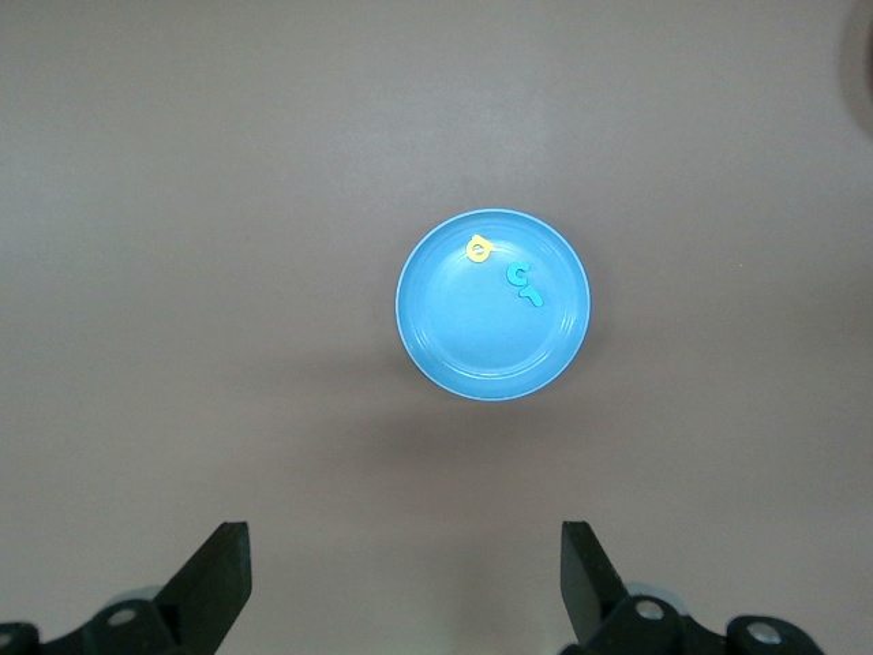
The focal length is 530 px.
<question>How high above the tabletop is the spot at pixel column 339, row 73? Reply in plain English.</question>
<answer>Relative to the tabletop, the height of the spot at pixel column 339, row 73 is 0 cm.</answer>
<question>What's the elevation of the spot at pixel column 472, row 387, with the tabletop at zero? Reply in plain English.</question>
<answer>Measured up from the tabletop, the spot at pixel column 472, row 387 is at 2 cm.</answer>
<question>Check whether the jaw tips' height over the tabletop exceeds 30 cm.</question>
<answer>yes</answer>
